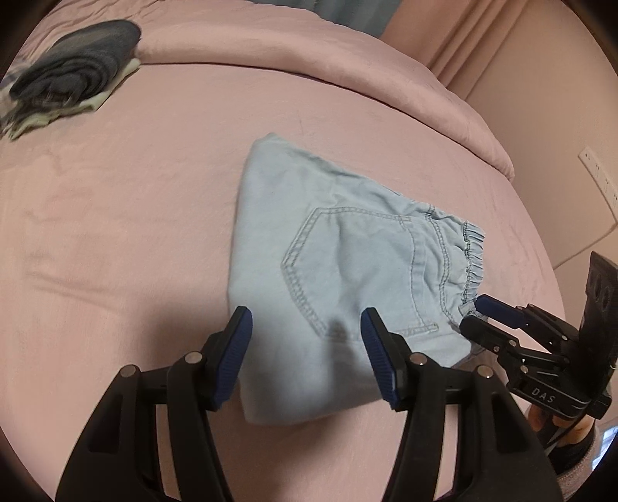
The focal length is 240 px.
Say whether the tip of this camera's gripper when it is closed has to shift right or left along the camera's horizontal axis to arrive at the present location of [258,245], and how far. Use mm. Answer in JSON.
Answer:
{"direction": "left", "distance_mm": 32}

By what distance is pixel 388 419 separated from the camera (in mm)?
131

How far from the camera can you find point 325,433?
116mm

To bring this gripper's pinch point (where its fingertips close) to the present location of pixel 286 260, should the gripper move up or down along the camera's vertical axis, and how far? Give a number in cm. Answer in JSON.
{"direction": "up", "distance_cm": 3.0}

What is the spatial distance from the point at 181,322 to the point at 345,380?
10.2cm

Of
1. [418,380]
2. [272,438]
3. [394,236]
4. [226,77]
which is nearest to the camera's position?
[418,380]

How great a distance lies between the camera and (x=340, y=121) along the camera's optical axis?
0.32 metres

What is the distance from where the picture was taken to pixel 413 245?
0.17m

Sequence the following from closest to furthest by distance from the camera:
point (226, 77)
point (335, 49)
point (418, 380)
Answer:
point (418, 380), point (226, 77), point (335, 49)

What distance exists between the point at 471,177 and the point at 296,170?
0.45m

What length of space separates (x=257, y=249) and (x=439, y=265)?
0.14 meters

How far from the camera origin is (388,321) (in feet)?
0.48

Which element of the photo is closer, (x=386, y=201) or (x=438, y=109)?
(x=386, y=201)

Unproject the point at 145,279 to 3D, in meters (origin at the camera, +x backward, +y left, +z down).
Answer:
(-0.126, 0.106, 0.018)

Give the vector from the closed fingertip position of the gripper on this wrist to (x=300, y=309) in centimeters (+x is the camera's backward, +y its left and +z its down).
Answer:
(-0.9, 0.5, 0.0)

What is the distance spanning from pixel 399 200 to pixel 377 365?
15.5 centimetres

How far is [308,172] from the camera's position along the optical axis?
0.18 metres

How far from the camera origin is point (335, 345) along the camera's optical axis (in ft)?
0.43

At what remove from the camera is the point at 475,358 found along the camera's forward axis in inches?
7.12

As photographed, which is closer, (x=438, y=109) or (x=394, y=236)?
(x=394, y=236)

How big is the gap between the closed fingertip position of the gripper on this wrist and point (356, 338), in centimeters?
3.5

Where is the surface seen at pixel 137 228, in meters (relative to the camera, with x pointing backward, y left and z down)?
(-0.140, 0.125, -0.017)

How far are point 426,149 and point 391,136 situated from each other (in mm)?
91

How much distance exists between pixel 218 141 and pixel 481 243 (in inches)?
11.27

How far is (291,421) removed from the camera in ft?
0.33

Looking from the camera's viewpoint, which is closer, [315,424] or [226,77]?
[315,424]

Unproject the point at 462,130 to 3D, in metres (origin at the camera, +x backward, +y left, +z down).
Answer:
(-0.489, -0.425, -0.337)
